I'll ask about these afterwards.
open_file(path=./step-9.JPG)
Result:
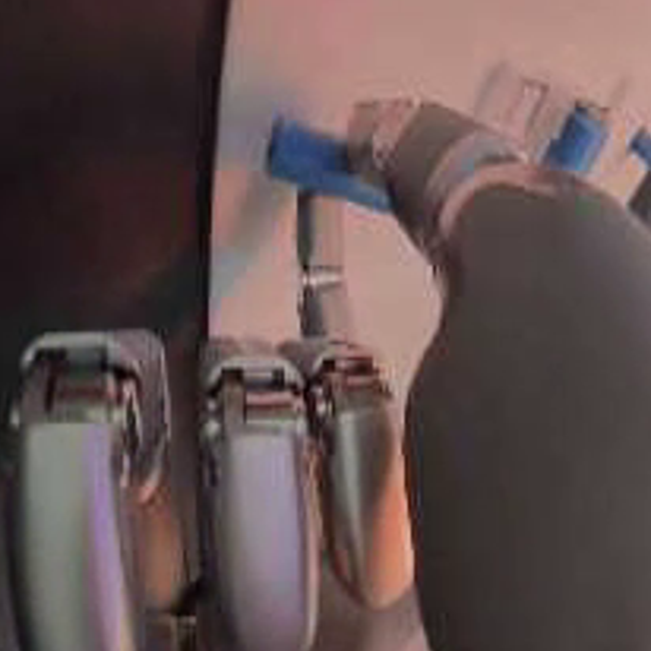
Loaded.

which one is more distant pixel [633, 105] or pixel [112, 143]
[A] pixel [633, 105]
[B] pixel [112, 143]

[A] pixel [633, 105]

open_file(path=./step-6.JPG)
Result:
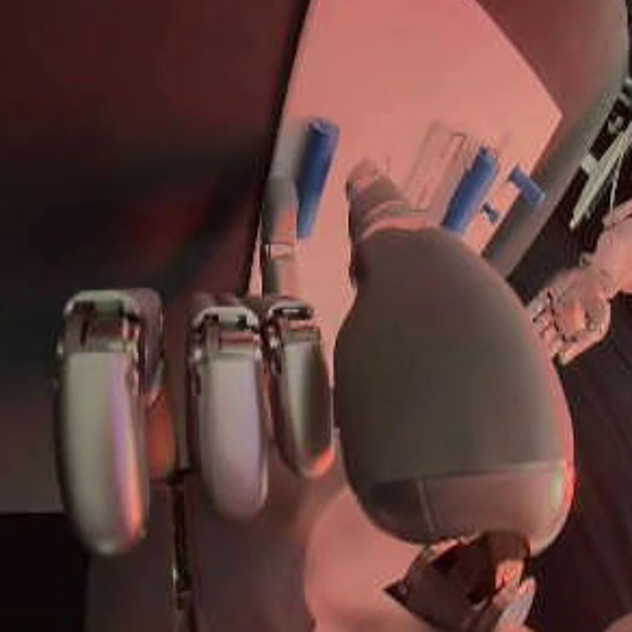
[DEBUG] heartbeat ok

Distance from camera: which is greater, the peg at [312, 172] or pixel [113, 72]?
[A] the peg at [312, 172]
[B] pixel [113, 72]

[A] the peg at [312, 172]

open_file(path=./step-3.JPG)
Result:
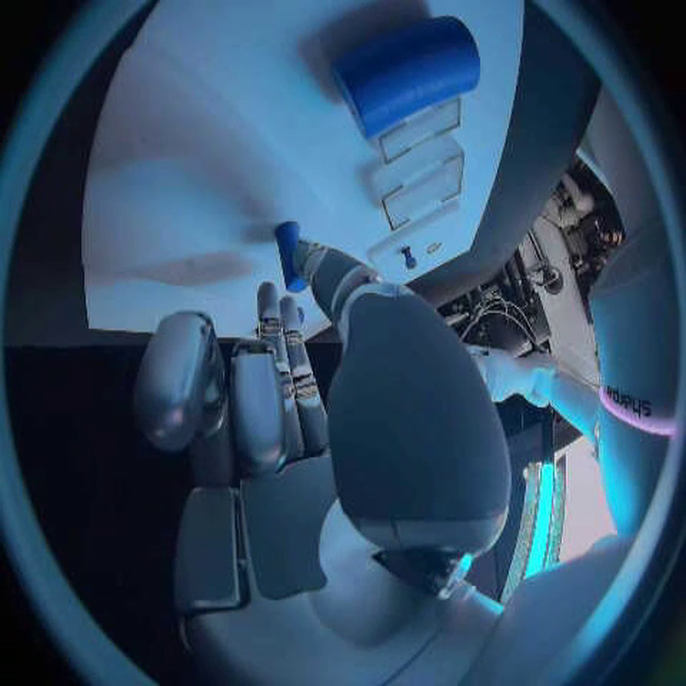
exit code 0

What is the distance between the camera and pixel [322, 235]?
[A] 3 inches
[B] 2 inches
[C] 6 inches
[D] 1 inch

[C] 6 inches

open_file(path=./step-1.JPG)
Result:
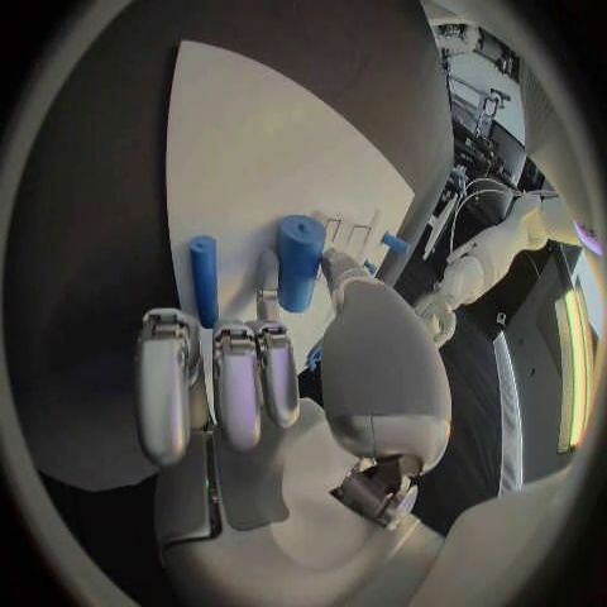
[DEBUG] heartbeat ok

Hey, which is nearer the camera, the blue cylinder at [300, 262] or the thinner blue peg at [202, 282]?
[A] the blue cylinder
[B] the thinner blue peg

[B] the thinner blue peg

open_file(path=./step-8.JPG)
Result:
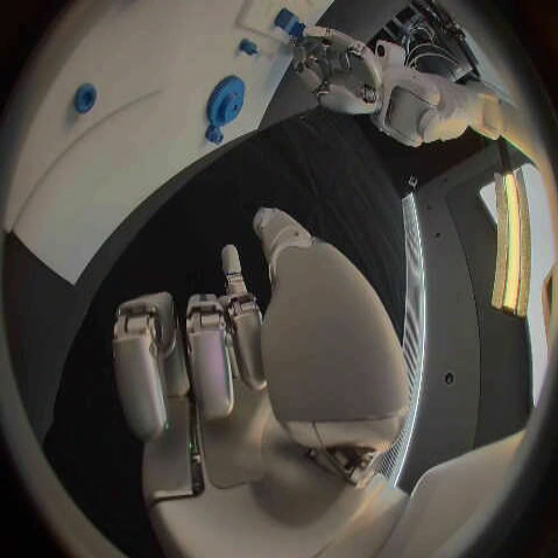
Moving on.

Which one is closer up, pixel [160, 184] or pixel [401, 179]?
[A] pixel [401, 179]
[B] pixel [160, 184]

[B] pixel [160, 184]

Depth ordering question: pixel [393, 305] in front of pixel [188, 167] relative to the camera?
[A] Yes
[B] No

[B] No

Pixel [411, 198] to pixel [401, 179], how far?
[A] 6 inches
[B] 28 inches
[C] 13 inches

[C] 13 inches

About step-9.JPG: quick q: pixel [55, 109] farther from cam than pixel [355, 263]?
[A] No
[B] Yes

[A] No

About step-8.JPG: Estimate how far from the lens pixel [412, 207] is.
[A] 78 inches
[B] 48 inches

[A] 78 inches

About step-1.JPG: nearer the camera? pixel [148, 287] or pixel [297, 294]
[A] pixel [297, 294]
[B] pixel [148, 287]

[B] pixel [148, 287]

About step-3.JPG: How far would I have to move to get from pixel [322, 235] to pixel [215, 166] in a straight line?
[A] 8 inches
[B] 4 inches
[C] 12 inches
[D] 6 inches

[B] 4 inches

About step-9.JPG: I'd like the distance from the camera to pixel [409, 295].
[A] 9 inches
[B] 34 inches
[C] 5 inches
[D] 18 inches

[A] 9 inches

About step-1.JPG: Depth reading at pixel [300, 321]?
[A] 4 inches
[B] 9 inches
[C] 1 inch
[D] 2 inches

[B] 9 inches

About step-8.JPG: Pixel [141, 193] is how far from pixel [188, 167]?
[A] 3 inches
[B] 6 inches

[A] 3 inches

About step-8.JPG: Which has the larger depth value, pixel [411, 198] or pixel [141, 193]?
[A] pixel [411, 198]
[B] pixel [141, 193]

[A] pixel [411, 198]

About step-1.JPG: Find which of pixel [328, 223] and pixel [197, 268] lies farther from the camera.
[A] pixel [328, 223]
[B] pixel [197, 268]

[A] pixel [328, 223]

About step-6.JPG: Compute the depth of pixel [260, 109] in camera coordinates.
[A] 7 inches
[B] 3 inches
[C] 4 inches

[C] 4 inches

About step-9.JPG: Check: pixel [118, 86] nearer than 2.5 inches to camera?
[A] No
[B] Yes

[A] No

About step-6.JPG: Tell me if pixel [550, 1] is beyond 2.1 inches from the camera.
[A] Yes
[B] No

[A] Yes

